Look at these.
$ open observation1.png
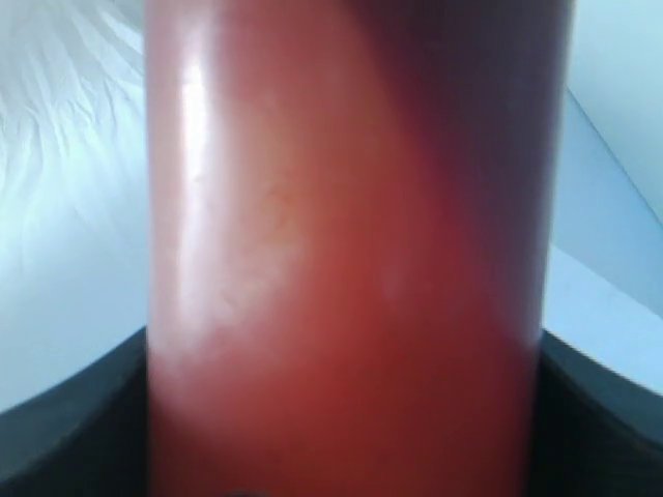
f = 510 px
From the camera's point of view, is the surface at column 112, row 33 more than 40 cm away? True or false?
false
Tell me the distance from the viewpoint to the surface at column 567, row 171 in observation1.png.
36.3 cm
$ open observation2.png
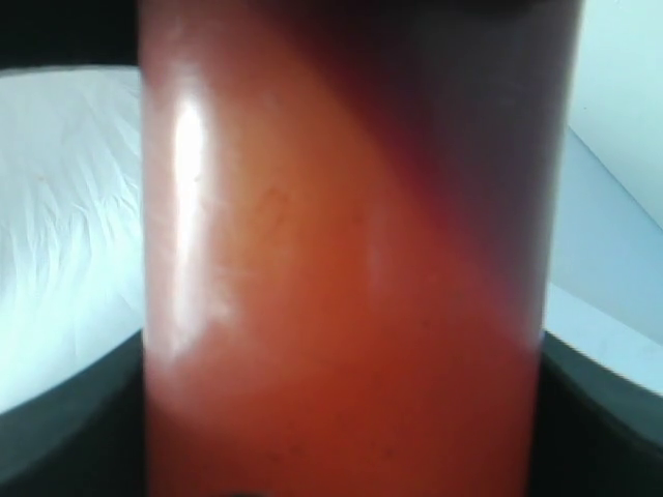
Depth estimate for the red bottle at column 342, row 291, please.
7.1 cm
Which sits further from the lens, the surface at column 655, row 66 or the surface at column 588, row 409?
the surface at column 655, row 66
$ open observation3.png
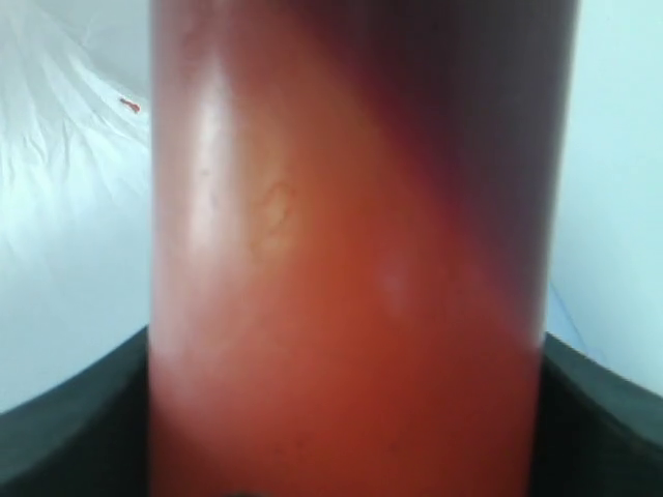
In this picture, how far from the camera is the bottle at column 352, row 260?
7.1 cm
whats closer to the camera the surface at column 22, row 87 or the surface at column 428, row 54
the surface at column 428, row 54
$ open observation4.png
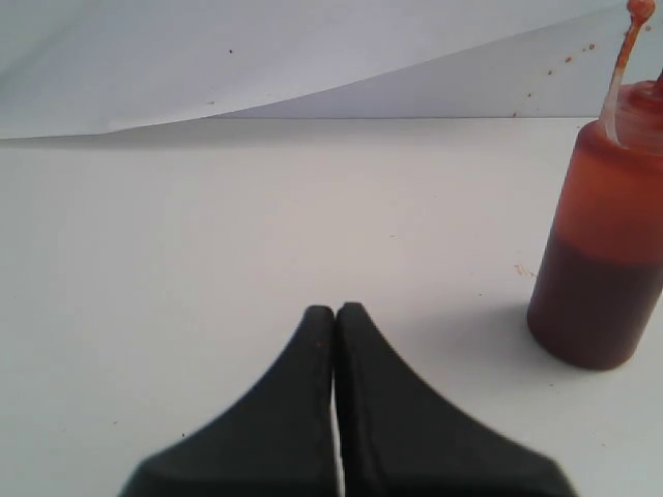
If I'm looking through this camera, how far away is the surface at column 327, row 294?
39.2 cm
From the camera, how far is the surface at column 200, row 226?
46.9 cm
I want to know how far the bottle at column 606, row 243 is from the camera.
28.3 cm
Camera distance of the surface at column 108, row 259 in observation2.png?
30.5 cm
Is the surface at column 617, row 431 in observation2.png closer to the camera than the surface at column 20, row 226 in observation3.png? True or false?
true
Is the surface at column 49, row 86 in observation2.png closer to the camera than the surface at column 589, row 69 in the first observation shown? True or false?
true
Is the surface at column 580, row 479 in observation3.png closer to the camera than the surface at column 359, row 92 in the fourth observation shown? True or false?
true
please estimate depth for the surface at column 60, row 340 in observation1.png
29.5 cm
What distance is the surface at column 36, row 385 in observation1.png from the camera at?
29.4 cm
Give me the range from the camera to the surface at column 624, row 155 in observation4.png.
26.0 cm
